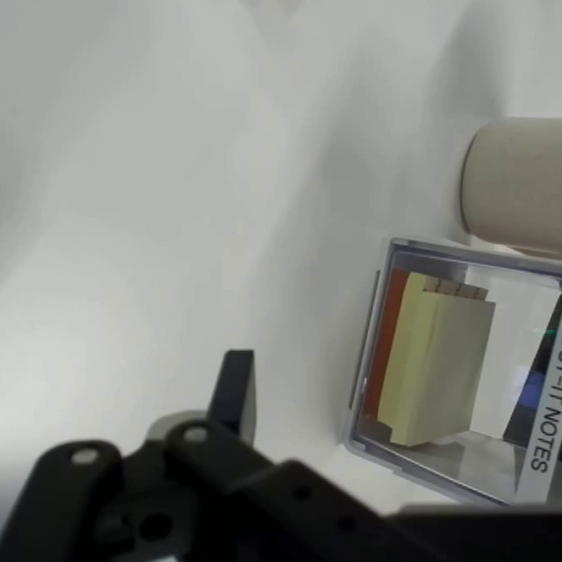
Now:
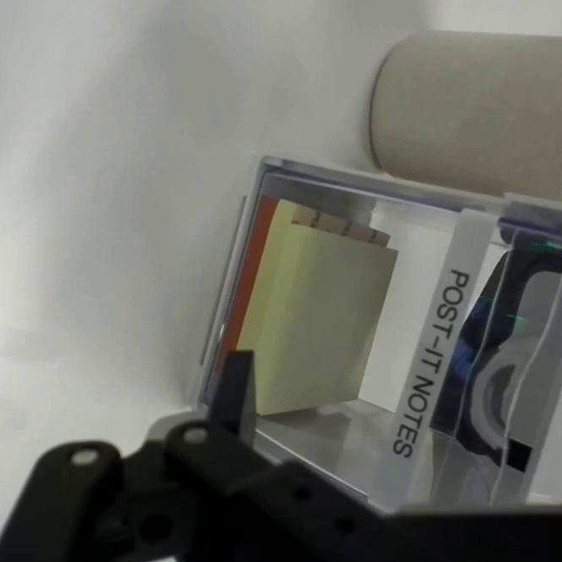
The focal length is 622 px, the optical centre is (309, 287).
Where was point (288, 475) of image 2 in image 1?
on the gripper
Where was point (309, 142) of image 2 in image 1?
[419, 220]
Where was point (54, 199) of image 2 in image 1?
[264, 291]
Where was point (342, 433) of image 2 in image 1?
[460, 458]
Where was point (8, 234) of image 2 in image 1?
[239, 321]
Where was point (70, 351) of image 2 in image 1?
[270, 404]
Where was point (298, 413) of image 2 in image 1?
[428, 443]
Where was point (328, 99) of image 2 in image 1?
[431, 184]
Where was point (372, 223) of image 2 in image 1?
[467, 279]
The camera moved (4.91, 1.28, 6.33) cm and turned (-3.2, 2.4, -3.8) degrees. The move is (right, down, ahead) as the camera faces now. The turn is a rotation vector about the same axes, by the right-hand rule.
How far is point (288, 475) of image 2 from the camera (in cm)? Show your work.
In image 1: it moves with the camera, so can't triangulate
Depth by eye ≈ 9.6 cm
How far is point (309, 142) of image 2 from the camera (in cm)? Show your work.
In image 1: (419, 220)
Lens distortion: small
Corrected for the turn = (419, 220) rotated by (3.2, -2.4, 3.8) degrees = (398, 192)
Shift in x = 398 - 309 = 89 px
Pixels from centre = 398 - 309 = 89 px
Depth = (focal length · move right - pixels from centre · move ahead) / shift = (622 · 4.91 - 89 · 6.33) / 89 = (3054.02 - 563.37) / 89 = 2490.65 / 89 = 28.0 cm
